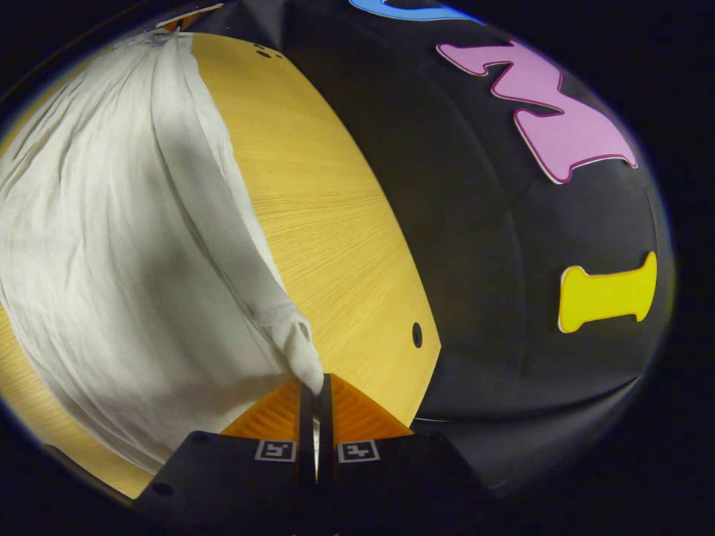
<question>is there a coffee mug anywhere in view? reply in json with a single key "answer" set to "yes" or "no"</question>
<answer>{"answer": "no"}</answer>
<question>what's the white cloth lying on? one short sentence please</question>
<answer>the white cloth is lying on a light wooden surface.</answer>
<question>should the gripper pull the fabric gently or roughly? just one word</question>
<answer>gently</answer>
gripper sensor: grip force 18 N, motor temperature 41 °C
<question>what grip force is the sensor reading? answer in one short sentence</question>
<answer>the grip force reads 18 N.</answer>
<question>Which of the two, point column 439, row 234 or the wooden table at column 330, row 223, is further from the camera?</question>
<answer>point column 439, row 234</answer>
